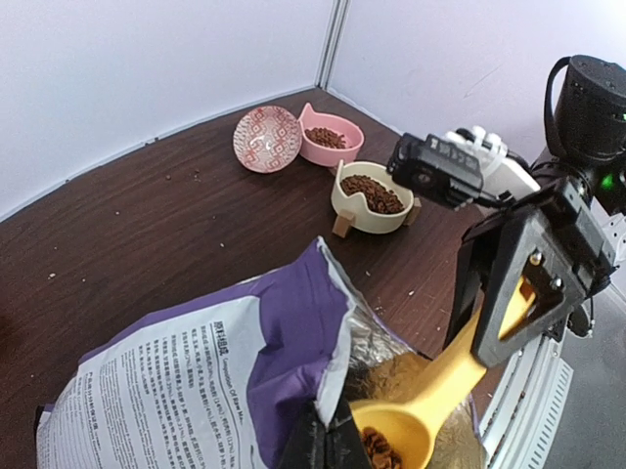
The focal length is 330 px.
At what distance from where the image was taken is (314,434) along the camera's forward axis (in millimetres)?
72

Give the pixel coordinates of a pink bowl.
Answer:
[333, 156]

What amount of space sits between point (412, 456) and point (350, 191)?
41.6 centimetres

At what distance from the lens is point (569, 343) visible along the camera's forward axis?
44.4 centimetres

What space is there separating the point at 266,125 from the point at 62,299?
422 millimetres

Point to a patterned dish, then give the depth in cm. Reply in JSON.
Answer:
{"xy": [265, 139], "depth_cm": 55.0}

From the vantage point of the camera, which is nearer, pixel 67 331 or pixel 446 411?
pixel 446 411

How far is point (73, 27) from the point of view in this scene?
0.32 metres

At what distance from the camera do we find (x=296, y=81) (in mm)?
795

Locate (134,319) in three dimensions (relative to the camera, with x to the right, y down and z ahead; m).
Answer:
(-0.222, 0.090, 0.342)

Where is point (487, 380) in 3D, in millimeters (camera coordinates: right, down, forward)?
(226, 185, 383)

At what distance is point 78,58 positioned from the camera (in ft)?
1.17

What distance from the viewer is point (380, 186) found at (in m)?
0.54

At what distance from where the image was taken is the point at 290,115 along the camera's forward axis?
520 mm

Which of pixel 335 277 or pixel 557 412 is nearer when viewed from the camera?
pixel 335 277

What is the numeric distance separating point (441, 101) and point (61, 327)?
0.83m

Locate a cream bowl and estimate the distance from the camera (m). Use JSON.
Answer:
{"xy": [352, 210], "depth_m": 0.468}

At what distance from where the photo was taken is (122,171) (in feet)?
1.60

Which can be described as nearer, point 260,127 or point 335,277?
point 335,277

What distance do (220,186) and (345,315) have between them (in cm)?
44.5
